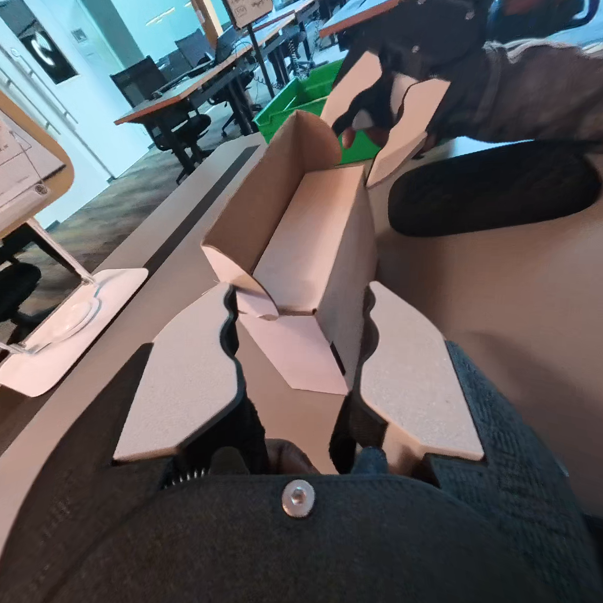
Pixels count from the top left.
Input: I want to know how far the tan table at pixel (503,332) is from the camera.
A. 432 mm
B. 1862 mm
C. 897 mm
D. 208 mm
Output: D.
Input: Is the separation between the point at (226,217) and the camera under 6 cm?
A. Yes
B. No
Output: B.
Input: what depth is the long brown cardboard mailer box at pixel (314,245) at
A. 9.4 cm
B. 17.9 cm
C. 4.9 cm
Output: B.
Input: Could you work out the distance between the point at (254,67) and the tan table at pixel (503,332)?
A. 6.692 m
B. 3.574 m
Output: B.
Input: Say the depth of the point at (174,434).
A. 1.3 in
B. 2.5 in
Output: B.
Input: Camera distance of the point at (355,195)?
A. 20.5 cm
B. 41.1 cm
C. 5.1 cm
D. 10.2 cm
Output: A.
